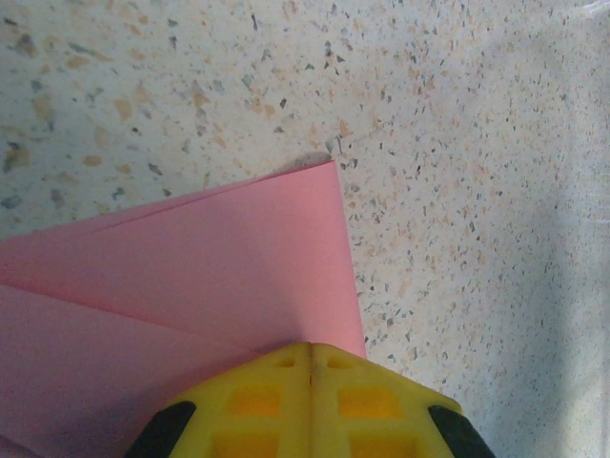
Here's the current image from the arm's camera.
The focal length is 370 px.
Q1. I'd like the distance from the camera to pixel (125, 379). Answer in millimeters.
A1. Somewhere near 67 millimeters.

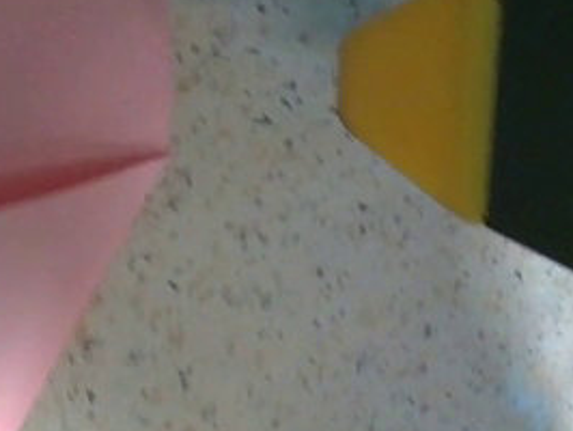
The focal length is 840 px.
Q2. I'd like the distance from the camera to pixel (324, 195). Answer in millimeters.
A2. Somewhere near 194 millimeters.

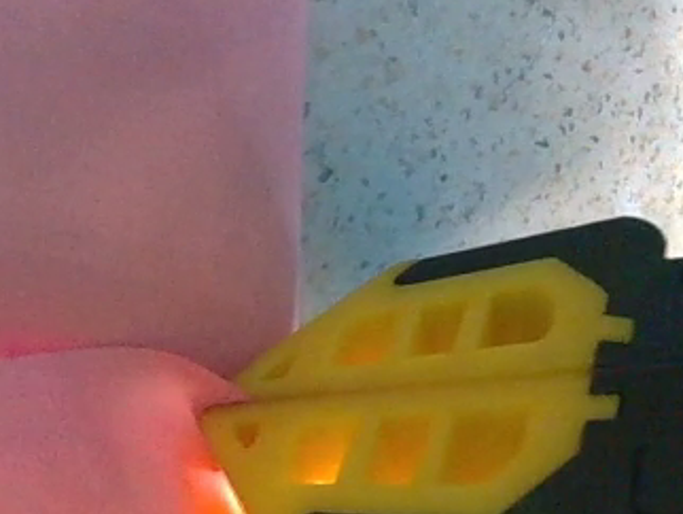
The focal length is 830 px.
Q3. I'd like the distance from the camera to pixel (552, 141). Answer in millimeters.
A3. Somewhere near 186 millimeters.

